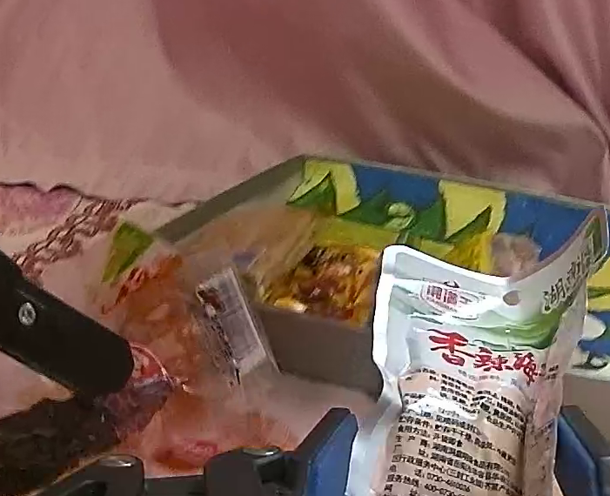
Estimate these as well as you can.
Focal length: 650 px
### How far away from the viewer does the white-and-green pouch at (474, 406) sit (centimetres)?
15.2 centimeters

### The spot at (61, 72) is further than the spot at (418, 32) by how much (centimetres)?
17.1 centimeters

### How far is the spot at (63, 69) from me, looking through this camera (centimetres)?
62.0 centimeters

